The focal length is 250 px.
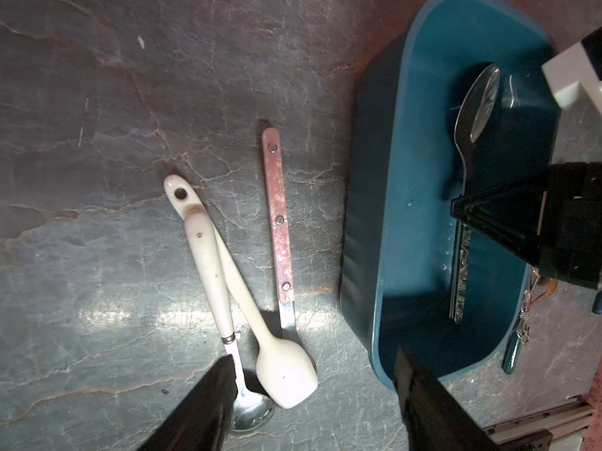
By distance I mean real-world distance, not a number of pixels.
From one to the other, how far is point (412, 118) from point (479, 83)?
61mm

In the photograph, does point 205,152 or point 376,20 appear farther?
point 376,20

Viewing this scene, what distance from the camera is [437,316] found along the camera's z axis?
253mm

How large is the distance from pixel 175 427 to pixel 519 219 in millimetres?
233

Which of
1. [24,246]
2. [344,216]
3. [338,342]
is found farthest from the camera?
[338,342]

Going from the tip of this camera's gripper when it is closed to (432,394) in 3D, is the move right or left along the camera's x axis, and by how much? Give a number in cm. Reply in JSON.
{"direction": "right", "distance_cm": 3.1}

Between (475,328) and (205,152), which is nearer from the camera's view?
(205,152)

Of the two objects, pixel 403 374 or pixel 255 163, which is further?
pixel 255 163

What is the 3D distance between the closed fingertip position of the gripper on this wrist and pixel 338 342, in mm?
146

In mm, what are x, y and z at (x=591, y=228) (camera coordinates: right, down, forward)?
(159, 2, 128)

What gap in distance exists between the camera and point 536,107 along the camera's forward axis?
19.6 cm

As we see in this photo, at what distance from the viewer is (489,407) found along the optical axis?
35.8cm

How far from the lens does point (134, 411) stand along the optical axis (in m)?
0.176

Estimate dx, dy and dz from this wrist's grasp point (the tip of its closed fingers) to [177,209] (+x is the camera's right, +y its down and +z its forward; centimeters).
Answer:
(-8.0, -5.9, 6.3)

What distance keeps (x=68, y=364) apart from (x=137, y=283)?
56 mm

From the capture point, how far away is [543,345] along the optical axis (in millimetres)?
388

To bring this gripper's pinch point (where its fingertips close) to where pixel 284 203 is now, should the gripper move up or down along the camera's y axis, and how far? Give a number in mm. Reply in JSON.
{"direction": "up", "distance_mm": 64}

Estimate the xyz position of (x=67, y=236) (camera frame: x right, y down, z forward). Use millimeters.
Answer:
(-126, 6, 147)

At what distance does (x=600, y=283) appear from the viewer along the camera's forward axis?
0.418ft

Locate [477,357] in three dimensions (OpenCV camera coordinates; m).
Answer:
(0.157, 0.110, 0.215)

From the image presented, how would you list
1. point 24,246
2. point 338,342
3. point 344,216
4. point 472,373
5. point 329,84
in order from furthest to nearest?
point 472,373, point 338,342, point 344,216, point 329,84, point 24,246

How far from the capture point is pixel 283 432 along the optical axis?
8.85 inches

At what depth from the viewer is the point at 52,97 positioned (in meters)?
0.135

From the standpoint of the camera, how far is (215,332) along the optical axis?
0.186 m

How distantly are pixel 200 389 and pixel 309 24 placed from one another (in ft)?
0.655

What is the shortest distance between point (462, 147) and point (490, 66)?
0.062 meters

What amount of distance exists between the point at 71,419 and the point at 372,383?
0.235 m
